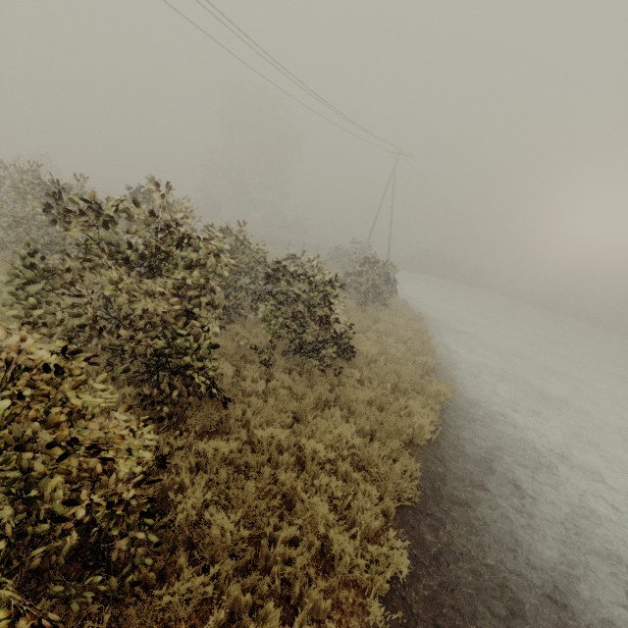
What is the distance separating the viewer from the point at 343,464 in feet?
18.2

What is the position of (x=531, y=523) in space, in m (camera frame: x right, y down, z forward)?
(4.05, 3.90, 5.85)

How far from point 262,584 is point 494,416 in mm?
8532

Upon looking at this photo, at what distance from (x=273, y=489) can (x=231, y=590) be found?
136cm

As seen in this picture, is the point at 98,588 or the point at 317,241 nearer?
the point at 98,588

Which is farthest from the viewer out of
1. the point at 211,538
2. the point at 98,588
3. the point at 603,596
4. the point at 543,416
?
the point at 543,416

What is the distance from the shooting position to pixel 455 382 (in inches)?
444

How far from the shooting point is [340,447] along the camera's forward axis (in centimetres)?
575

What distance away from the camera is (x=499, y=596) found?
439cm

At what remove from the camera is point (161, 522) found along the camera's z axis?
2887 millimetres

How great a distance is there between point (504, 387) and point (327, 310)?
9.04 metres

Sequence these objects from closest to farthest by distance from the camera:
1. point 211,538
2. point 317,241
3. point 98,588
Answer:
point 98,588 < point 211,538 < point 317,241

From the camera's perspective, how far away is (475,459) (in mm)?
7227

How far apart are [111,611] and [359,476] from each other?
141 inches

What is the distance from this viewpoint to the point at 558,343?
25.4 metres

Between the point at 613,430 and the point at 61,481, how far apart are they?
52.3 ft

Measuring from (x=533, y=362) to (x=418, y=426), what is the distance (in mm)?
13569

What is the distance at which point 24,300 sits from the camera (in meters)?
4.48

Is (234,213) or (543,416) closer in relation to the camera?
(543,416)

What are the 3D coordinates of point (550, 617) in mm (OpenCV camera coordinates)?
(3252, 4167, 4309)

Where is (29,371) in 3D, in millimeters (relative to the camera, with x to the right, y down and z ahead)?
(-2285, 462, 2525)

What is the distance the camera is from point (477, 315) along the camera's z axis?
90.1 ft

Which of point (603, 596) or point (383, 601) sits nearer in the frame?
point (383, 601)
